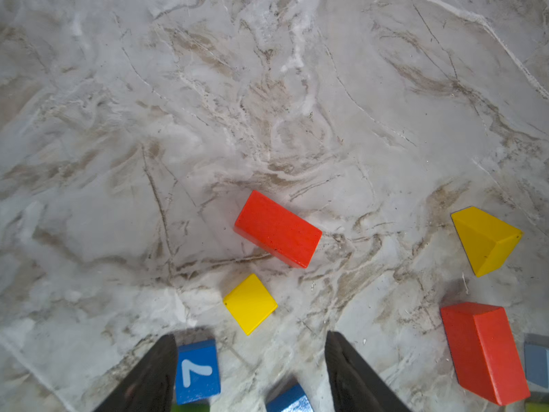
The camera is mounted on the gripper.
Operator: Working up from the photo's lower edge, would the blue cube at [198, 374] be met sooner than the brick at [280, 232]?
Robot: Yes
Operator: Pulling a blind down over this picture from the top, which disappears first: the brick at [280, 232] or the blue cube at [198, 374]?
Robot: The brick
